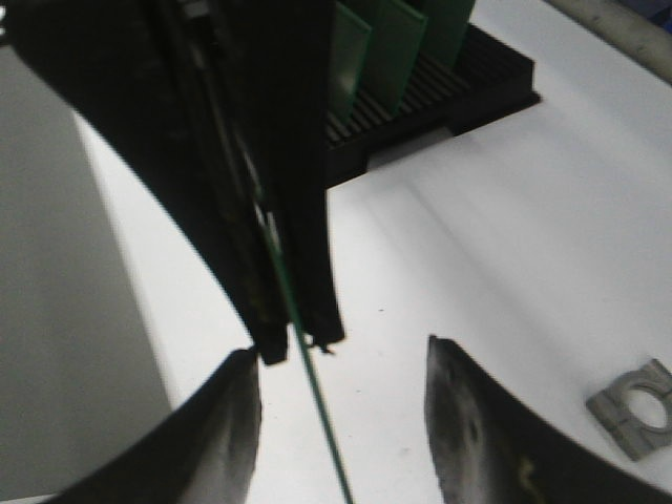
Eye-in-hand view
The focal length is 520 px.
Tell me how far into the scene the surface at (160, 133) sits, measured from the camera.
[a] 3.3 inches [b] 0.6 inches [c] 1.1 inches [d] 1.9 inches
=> [a] 3.3 inches
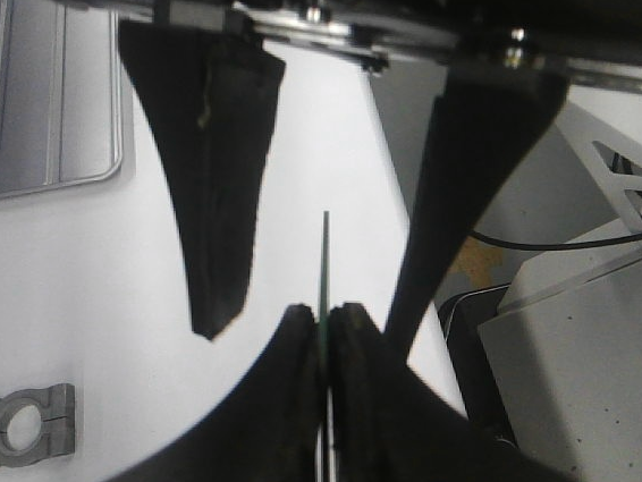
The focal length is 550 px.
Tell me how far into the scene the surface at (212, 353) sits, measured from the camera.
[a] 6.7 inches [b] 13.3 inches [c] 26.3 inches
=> [b] 13.3 inches
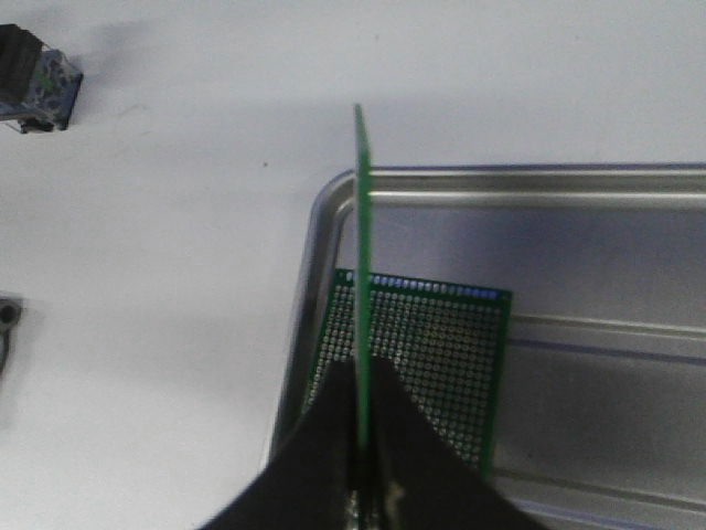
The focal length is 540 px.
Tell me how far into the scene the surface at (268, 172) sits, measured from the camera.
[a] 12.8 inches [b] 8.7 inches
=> [b] 8.7 inches
